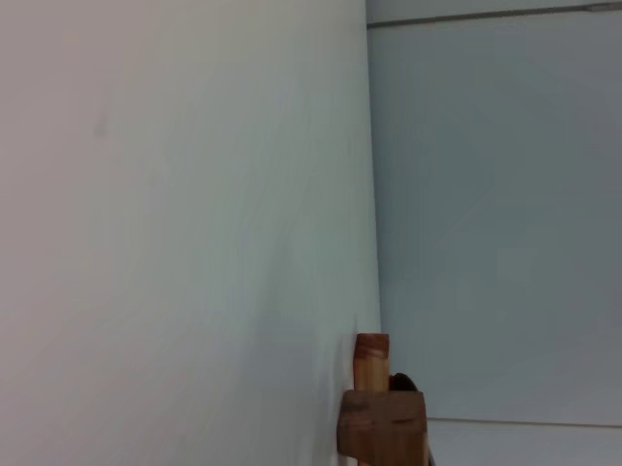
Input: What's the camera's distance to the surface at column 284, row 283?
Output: Approx. 12.8 cm
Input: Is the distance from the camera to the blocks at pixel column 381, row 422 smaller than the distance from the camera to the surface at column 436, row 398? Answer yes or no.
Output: Yes
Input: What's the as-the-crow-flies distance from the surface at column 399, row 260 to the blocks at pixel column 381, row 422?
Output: Approx. 33.8 cm
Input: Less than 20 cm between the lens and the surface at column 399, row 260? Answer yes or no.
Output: No
